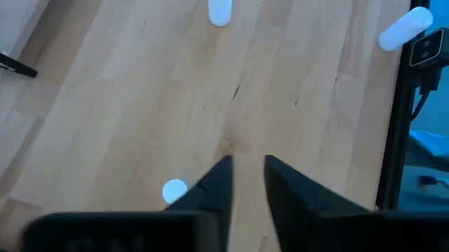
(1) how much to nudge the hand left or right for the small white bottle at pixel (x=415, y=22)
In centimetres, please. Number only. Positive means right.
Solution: +24.3
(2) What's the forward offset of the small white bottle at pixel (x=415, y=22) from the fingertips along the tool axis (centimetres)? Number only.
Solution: 23.7
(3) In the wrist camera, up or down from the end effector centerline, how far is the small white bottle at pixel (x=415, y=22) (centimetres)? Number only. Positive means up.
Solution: +8.7
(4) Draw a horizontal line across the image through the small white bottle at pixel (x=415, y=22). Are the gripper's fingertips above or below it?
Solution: below
